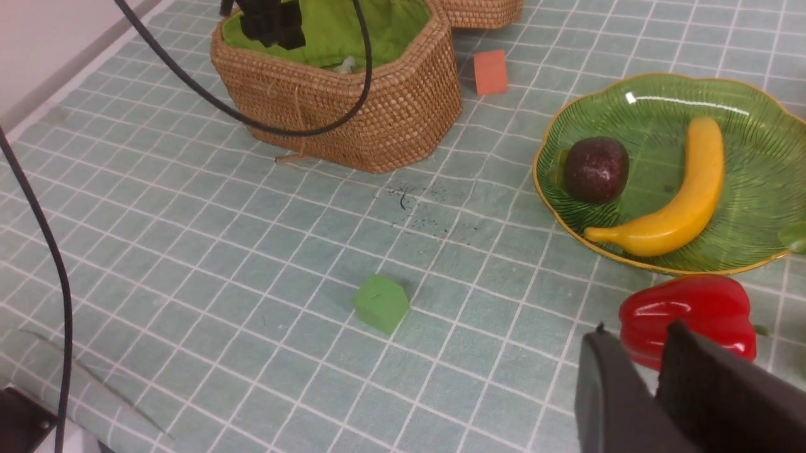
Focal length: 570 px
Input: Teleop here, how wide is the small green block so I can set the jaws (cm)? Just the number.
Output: 5
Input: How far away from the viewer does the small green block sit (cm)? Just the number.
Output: 50
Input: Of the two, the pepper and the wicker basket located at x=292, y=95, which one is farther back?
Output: wicker basket
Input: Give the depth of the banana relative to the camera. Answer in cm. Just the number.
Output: 47
